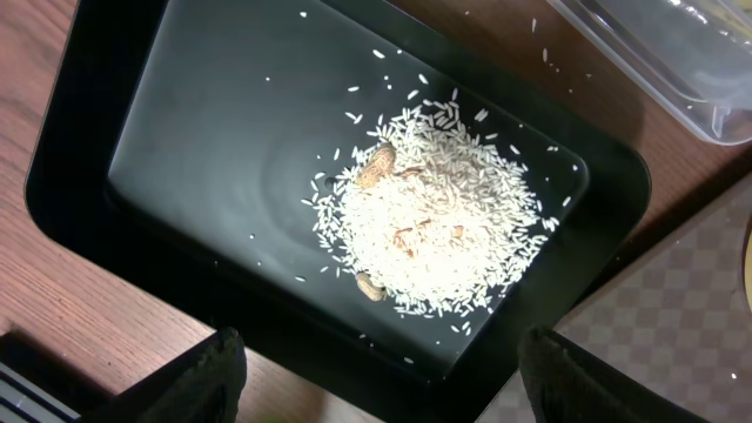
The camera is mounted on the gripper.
> The shallow black tray at (194, 275): left or right of the hand?
Left
> Checking: how far is the shallow black tray at (194, 275) from my camera right now? Round it.
Around 23 centimetres
